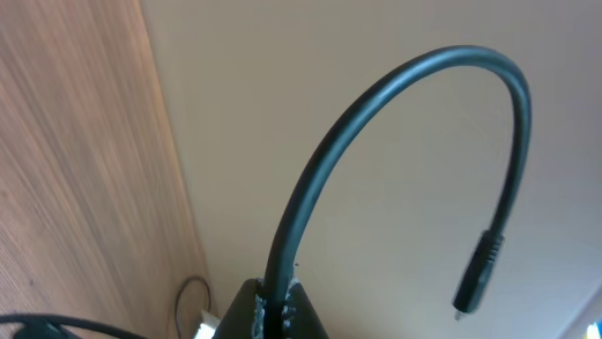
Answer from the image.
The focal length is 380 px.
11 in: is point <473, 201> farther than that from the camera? Yes
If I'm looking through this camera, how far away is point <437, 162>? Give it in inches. 22.8
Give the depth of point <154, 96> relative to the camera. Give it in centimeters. 60.5
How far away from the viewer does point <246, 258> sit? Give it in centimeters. 83.1
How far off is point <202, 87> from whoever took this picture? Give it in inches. 23.7
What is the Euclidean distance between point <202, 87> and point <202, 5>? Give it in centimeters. 13.0
